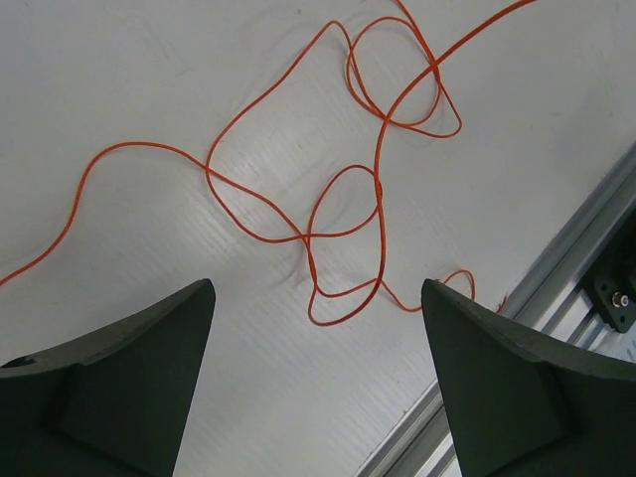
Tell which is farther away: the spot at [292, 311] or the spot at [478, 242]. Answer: spot at [478, 242]
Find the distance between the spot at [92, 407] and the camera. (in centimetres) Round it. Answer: 7
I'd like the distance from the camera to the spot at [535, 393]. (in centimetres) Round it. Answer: 7
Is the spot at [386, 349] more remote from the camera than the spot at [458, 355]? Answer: yes
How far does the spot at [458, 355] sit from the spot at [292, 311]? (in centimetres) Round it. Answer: 15
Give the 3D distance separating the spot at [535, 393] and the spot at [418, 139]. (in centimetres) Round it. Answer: 24
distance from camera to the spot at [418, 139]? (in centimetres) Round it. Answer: 29
